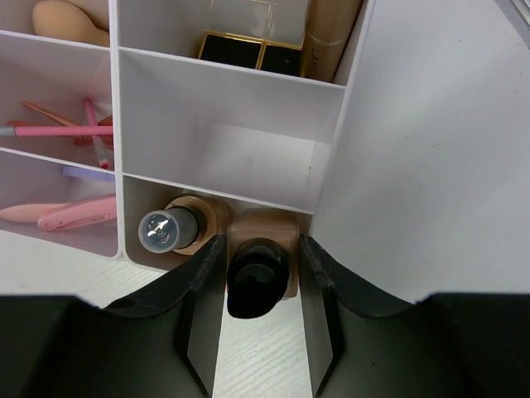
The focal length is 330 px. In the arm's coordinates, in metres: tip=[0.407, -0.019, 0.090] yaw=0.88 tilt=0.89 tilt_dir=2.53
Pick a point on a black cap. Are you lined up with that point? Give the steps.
Black cap: at (259, 278)
Going straight down, the gripper lands at: (262, 243)
Error right in the image ≈ 0.003 m
Error up in the image ≈ -0.008 m
Image right, in the arm's axes = (cos(yaw), sin(yaw)) = (cos(0.88), sin(0.88)) = (0.637, 0.771)
Image up, in the arm's axes = (-sin(yaw), cos(yaw)) = (-0.771, 0.637)
Move = error right * image right + error up * image up = 0.003 * (0.637, 0.771) + (-0.008) * (-0.771, 0.637) = (0.008, -0.003) m
Target = tip + move = (0.407, -0.019) + (0.008, -0.003) = (0.415, -0.022) m
Distance to move = sqrt(0.008^2 + (-0.003)^2) = 0.009 m
Lined up (within 0.02 m)? 0.009 < 0.02, so yes
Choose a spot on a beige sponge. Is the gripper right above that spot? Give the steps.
Beige sponge: at (65, 17)
Going straight down, the gripper lands at: (262, 243)
Error right in the image ≈ -0.116 m
Error up in the image ≈ 0.128 m
Image right, in the arm's axes = (cos(yaw), sin(yaw)) = (cos(0.88), sin(0.88)) = (0.637, 0.771)
Image up, in the arm's axes = (-sin(yaw), cos(yaw)) = (-0.771, 0.637)
Move = error right * image right + error up * image up = -0.116 * (0.637, 0.771) + 0.128 * (-0.771, 0.637) = (-0.173, -0.008) m
Target = tip + move = (0.407, -0.019) + (-0.173, -0.008) = (0.234, -0.027) m
Distance to move = sqrt((-0.173)^2 + (-0.008)^2) = 0.173 m
Lined up (within 0.02 m)? 0.173 >= 0.02, so no
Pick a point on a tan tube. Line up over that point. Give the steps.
Tan tube: at (330, 38)
Going straight down, the gripper lands at: (262, 243)
Error right in the image ≈ 0.031 m
Error up in the image ≈ 0.088 m
Image right, in the arm's axes = (cos(yaw), sin(yaw)) = (cos(0.88), sin(0.88)) = (0.637, 0.771)
Image up, in the arm's axes = (-sin(yaw), cos(yaw)) = (-0.771, 0.637)
Move = error right * image right + error up * image up = 0.031 * (0.637, 0.771) + 0.088 * (-0.771, 0.637) = (-0.048, 0.080) m
Target = tip + move = (0.407, -0.019) + (-0.048, 0.080) = (0.359, 0.061) m
Distance to move = sqrt((-0.048)^2 + 0.080^2) = 0.093 m
Lined up before moving (within 0.02 m)? 0.093 >= 0.02, so no
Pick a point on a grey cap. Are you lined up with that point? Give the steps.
Grey cap: at (170, 230)
Going straight down, the gripper lands at: (262, 243)
Error right in the image ≈ -0.038 m
Error up in the image ≈ 0.007 m
Image right, in the arm's axes = (cos(yaw), sin(yaw)) = (cos(0.88), sin(0.88)) = (0.637, 0.771)
Image up, in the arm's axes = (-sin(yaw), cos(yaw)) = (-0.771, 0.637)
Move = error right * image right + error up * image up = -0.038 * (0.637, 0.771) + 0.007 * (-0.771, 0.637) = (-0.030, -0.025) m
Target = tip + move = (0.407, -0.019) + (-0.030, -0.025) = (0.377, -0.044) m
Distance to move = sqrt((-0.030)^2 + (-0.025)^2) = 0.039 m
Lined up (within 0.02 m)? 0.039 >= 0.02, so no
